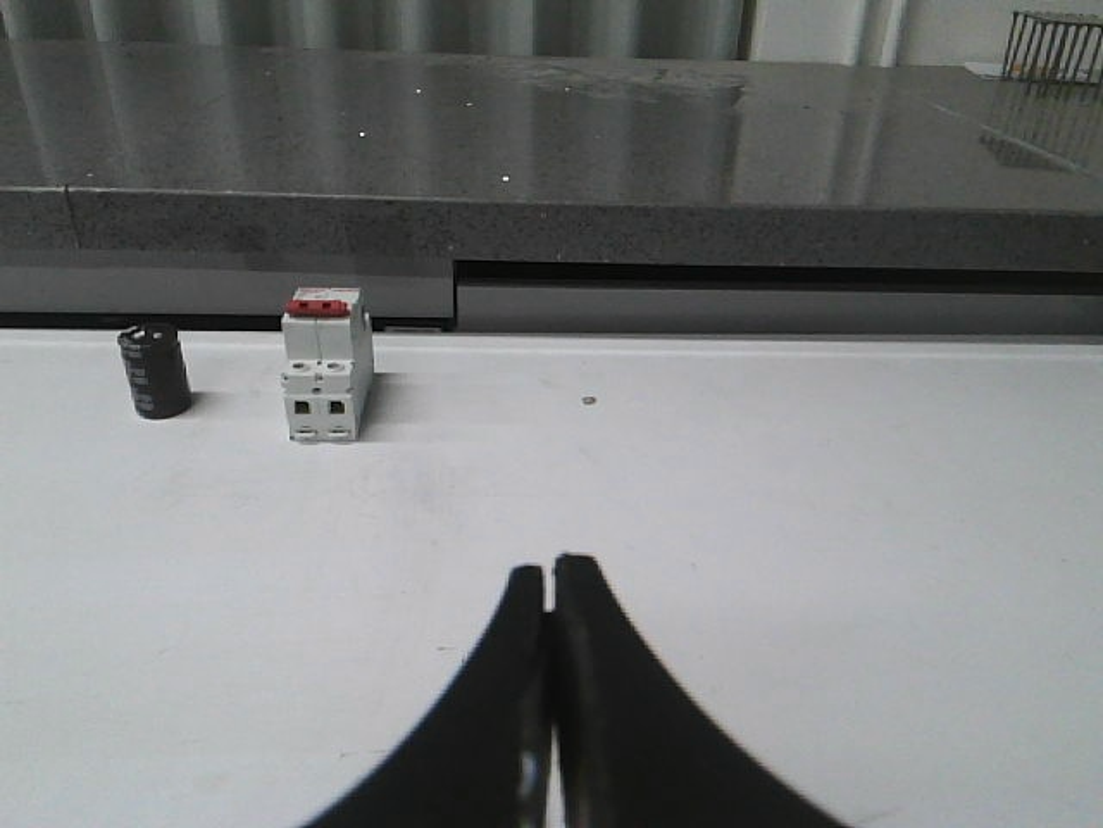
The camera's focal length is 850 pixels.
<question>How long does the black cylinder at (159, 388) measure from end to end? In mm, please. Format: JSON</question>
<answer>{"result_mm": 51}</answer>
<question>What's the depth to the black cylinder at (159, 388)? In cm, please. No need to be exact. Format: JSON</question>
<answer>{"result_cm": 47}</answer>
